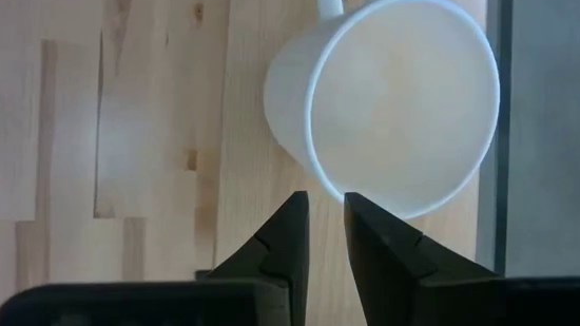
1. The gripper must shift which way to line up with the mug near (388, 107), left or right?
Should be right.
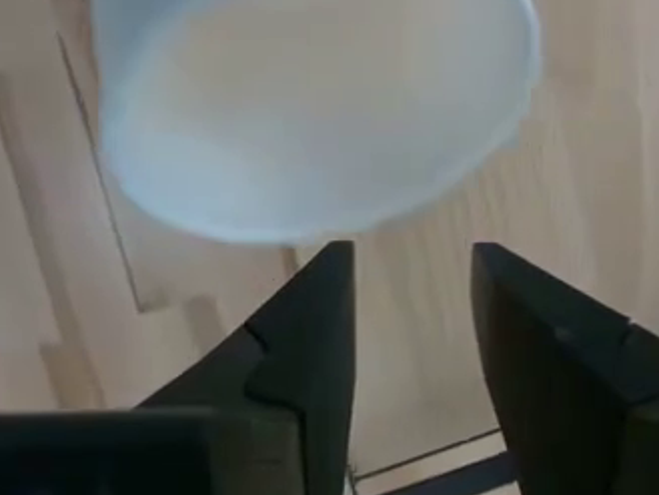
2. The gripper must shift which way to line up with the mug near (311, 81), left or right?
Should be left.
